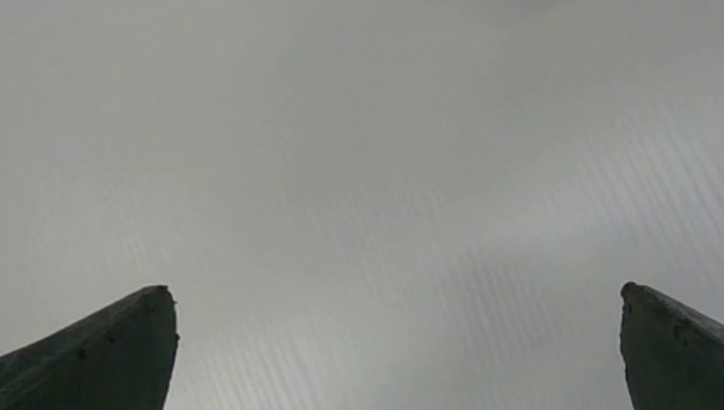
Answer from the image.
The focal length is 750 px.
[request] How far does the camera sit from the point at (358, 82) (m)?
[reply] Roughly 0.339 m.
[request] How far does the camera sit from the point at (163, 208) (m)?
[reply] Roughly 0.367 m.
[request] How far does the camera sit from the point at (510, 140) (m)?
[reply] Roughly 0.314 m.
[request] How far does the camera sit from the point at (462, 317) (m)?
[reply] Roughly 0.317 m.
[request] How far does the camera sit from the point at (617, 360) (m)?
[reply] Roughly 0.295 m.
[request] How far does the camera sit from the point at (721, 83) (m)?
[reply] Roughly 0.289 m.
